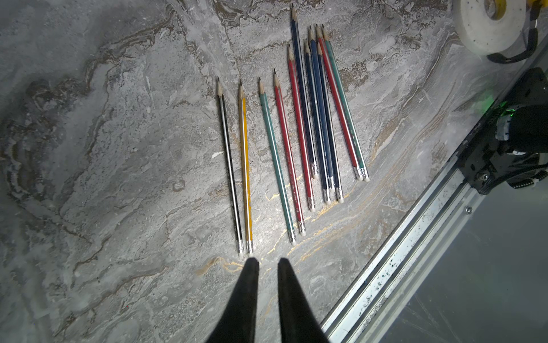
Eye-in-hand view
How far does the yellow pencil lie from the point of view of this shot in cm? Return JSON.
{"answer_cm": 20.8}

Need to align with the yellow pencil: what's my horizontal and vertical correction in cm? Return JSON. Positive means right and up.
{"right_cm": -2.9, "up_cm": 3.8}

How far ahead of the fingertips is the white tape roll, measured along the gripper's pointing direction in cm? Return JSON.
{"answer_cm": 25.2}

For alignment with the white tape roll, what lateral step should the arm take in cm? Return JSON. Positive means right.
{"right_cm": 30.8}

